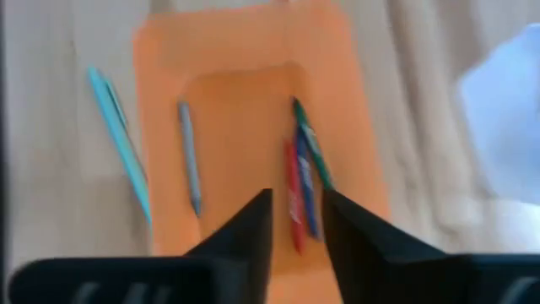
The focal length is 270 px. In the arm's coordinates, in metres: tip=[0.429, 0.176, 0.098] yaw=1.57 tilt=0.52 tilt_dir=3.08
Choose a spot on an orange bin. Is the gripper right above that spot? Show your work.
Orange bin: pixel (245, 100)
Going straight down, the gripper lands at: (284, 198)
Gap right in the picture ≈ -0.031 m
Gap up in the picture ≈ 0.076 m
Picture right, in the arm's axes = (cos(yaw), sin(yaw)) = (cos(1.57), sin(1.57)) = (0.001, 1.000)
Picture up, in the arm's axes = (-sin(yaw), cos(yaw)) = (-1.000, 0.001)
Move = gap right × picture right + gap up × picture up = -0.031 × (0.001, 1.000) + 0.076 × (-1.000, 0.001) = (-0.076, -0.031) m
New position = tip + move = (0.429, 0.176) + (-0.076, -0.031) = (0.353, 0.145) m
Length of the move = √((-0.076)² + (-0.031)²) = 0.082 m
Lined up (within 0.02 m)? 0.082 ≥ 0.02, so no
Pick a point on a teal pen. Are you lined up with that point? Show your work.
Teal pen: pixel (120, 138)
Going straight down, the gripper lands at: (284, 198)
Gap right in the picture ≈ -0.125 m
Gap up in the picture ≈ 0.044 m
Picture right, in the arm's axes = (cos(yaw), sin(yaw)) = (cos(1.57), sin(1.57)) = (0.001, 1.000)
Picture up, in the arm's axes = (-sin(yaw), cos(yaw)) = (-1.000, 0.001)
Move = gap right × picture right + gap up × picture up = -0.125 × (0.001, 1.000) + 0.044 × (-1.000, 0.001) = (-0.044, -0.125) m
New position = tip + move = (0.429, 0.176) + (-0.044, -0.125) = (0.385, 0.051) m
Length of the move = √((-0.044)² + (-0.125)²) = 0.133 m
Lined up (within 0.02 m)? 0.133 ≥ 0.02, so no
